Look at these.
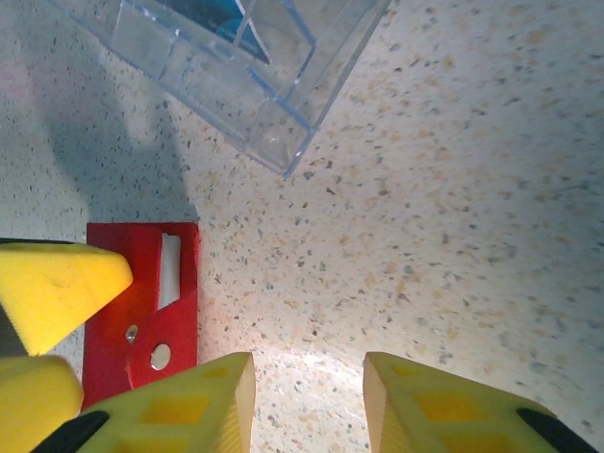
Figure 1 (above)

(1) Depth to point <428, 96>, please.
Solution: about 12.4 centimetres
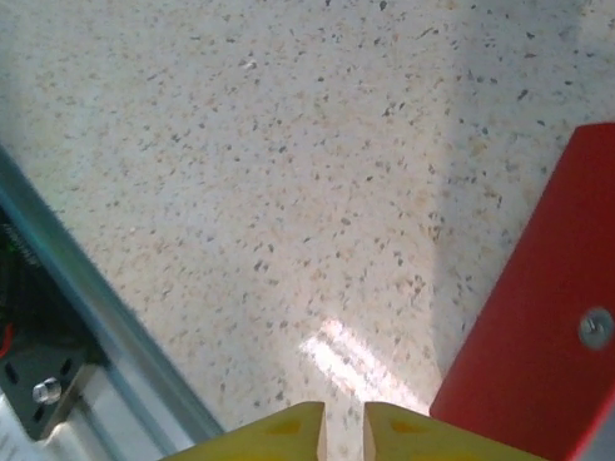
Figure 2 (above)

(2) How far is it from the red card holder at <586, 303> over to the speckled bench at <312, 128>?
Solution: about 13.7 centimetres
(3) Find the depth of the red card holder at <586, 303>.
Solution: about 11.8 centimetres
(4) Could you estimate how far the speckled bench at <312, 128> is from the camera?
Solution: about 21.8 centimetres
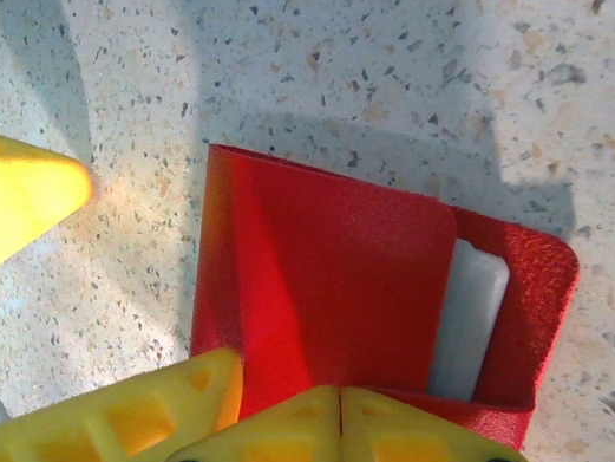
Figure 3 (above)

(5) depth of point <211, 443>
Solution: about 6.8 centimetres
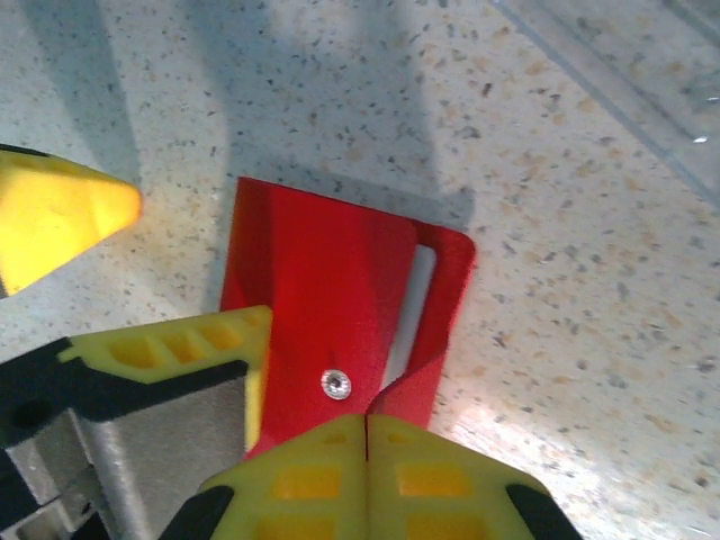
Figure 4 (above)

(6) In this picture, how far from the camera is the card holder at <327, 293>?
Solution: about 13.3 centimetres
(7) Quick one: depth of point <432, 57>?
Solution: about 12.5 centimetres
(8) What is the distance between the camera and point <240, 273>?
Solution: about 15.2 centimetres
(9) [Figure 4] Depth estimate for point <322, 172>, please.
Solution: about 14.6 centimetres
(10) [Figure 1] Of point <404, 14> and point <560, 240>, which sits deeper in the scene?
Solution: point <404, 14>
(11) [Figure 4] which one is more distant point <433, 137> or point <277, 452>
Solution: point <433, 137>
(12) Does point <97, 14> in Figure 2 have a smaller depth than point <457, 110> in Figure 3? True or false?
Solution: false
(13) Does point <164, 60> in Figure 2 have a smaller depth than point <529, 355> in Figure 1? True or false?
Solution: false
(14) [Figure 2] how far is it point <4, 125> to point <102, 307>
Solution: about 16.5 centimetres
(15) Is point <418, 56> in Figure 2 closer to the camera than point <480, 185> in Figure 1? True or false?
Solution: false
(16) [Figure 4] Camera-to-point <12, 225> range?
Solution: about 16.0 centimetres
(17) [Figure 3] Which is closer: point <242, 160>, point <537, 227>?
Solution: point <537, 227>
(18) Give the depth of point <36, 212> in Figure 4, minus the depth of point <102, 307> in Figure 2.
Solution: -11.2 centimetres
